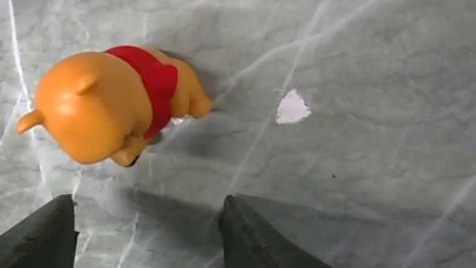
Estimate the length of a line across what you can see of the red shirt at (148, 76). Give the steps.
Real span ~ 2.0 cm
Edge pixels: (135, 47), (168, 121)
Span in pixels = sqrt((168 - 135)**2 + (121 - 47)**2) = 81 px
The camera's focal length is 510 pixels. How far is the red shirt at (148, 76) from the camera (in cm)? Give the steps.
Depth = focal length * real span / span in pixels = 510 * 2.0 / 81 = 12.6 cm
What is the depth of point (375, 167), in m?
0.133
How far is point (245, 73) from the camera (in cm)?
13.9
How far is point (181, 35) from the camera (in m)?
0.143
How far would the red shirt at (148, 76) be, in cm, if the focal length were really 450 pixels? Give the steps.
Depth = focal length * real span / span in pixels = 450 * 2.0 / 81 = 11.1 cm
